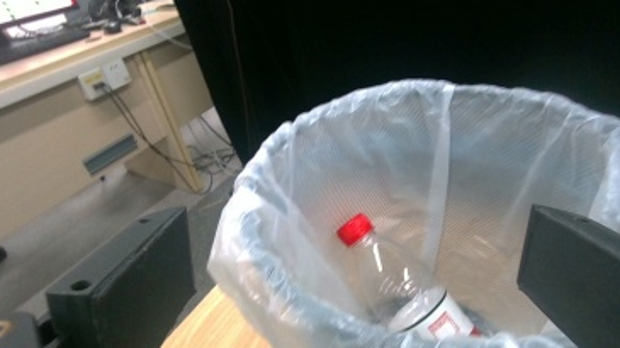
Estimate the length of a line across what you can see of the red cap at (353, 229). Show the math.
Real size ≈ 3.0 cm
Edge pixels: (341, 240), (368, 218)
Size in the image = √((368 - 341)² + (240 - 218)²) = 35 px
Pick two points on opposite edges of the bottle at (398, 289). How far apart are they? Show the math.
Real size ≈ 6.3 cm
Edge pixels: (370, 315), (425, 267)
Size in the image = √((425 - 370)² + (315 - 267)²) = 73 px
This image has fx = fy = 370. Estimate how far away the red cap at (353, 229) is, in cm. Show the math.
Depth = focal length × real size / size in the image = 370 × 3.0 / 35 = 31.7 cm
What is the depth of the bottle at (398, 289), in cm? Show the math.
Depth = focal length × real size / size in the image = 370 × 6.3 / 73 = 31.9 cm
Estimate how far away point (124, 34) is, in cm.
132.6
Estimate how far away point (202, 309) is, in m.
0.50
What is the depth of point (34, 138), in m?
1.18
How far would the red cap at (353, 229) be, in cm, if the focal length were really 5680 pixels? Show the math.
Depth = focal length × real size / size in the image = 5680 × 3.0 / 35 = 486.9 cm
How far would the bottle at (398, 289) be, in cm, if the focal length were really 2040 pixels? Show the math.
Depth = focal length × real size / size in the image = 2040 × 6.3 / 73 = 176.1 cm
